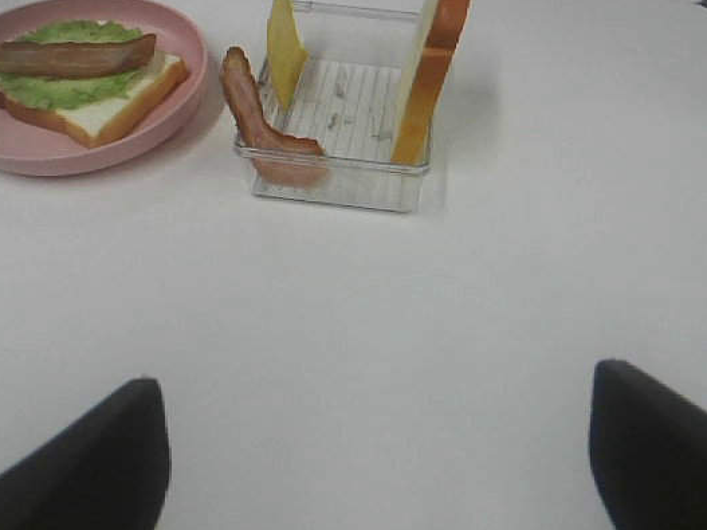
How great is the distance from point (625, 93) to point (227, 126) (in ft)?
1.10

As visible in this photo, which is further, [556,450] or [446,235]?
[446,235]

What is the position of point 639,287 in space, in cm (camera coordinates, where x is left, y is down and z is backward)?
(-18.7, 1.5, -43.7)

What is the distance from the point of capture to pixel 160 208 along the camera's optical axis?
0.47 m

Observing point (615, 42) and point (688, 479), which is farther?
point (615, 42)

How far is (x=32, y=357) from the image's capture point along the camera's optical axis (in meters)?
0.40

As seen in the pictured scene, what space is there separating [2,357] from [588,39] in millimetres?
538

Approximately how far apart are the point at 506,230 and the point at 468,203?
35mm

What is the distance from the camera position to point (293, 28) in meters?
0.54

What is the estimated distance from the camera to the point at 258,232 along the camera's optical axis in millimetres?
459

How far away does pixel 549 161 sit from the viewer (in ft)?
1.67

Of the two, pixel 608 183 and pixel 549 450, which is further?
pixel 608 183

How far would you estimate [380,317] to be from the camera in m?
0.42

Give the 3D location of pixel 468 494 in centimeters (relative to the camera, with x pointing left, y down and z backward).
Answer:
(-6.0, 11.8, -35.2)

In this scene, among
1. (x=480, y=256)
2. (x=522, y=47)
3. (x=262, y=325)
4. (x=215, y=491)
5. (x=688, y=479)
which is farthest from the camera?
(x=522, y=47)

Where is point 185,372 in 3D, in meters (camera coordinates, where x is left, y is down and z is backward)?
(0.096, 0.062, -0.392)

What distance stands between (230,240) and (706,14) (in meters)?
0.52

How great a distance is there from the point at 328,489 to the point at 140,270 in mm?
188

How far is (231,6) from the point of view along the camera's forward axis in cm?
63.0

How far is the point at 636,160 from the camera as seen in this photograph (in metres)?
0.51

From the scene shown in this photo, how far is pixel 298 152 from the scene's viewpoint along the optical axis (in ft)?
1.48

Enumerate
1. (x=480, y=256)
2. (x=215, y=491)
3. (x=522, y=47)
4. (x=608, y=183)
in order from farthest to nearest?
1. (x=522, y=47)
2. (x=608, y=183)
3. (x=480, y=256)
4. (x=215, y=491)

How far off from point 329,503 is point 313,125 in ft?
0.97
